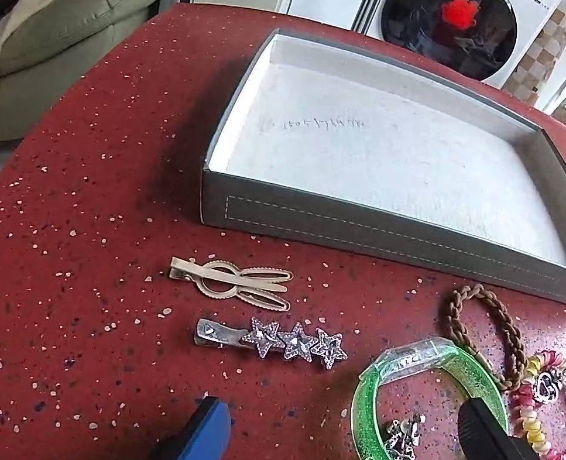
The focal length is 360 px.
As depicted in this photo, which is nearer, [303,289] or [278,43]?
[303,289]

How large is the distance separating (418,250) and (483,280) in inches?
2.11

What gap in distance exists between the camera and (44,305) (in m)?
0.138

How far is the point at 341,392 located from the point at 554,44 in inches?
61.66

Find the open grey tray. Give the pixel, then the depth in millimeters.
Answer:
[398, 240], 167 millimeters

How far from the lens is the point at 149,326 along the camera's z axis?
141 mm

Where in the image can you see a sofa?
[47,41]

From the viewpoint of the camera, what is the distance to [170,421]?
0.385 ft

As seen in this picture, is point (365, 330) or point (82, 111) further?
point (82, 111)

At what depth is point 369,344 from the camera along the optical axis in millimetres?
151

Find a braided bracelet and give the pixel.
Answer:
(486, 316)

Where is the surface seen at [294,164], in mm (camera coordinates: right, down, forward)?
(6, -39, 215)

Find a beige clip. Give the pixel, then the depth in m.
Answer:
(234, 281), 0.157 m

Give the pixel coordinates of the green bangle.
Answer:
(361,421)

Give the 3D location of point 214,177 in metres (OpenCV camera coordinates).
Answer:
(-0.029, -0.023, 0.150)

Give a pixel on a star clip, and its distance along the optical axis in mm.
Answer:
(292,342), 139 mm

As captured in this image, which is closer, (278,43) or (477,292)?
(477,292)

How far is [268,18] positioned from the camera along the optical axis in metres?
0.412

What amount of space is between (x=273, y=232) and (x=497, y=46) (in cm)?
135.7

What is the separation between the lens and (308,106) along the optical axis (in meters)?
0.264

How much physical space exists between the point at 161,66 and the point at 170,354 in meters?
0.257

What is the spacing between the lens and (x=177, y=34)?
34.1cm

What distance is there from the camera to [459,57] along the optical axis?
112.4 cm
